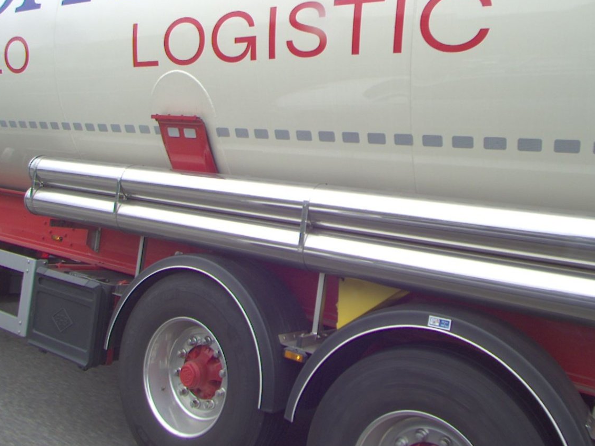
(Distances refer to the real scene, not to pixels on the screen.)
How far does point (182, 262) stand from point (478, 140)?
2129 millimetres

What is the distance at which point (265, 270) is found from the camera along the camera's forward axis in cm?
302

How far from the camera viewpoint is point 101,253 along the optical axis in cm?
390

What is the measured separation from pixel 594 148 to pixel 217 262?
2188 mm

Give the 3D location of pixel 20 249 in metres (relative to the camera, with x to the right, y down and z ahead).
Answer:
(-2.31, 0.21, 4.38)

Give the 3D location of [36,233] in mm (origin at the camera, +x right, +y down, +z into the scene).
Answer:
(-2156, 82, 4342)

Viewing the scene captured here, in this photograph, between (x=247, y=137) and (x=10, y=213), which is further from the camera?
(x=10, y=213)

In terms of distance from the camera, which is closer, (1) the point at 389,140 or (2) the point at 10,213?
(1) the point at 389,140

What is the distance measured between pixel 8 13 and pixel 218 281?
2392 millimetres

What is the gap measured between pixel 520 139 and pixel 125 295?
4.93m

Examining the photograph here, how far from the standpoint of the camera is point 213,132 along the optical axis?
9.40ft

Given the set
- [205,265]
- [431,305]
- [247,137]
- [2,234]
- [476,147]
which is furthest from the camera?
[2,234]

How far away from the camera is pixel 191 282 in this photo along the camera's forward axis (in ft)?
11.2

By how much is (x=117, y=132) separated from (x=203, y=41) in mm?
916

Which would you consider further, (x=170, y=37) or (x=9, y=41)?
(x=9, y=41)

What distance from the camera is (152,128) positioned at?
312cm

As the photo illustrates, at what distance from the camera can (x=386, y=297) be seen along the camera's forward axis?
261cm

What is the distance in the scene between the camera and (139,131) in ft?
10.5

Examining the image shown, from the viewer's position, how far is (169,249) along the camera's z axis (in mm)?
3437

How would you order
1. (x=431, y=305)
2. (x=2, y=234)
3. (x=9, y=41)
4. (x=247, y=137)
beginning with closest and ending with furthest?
(x=431, y=305), (x=247, y=137), (x=9, y=41), (x=2, y=234)

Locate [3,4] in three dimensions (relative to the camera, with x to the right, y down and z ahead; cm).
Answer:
(-211, -151, 379)

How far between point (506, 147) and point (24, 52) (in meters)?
3.24

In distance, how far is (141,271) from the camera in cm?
366
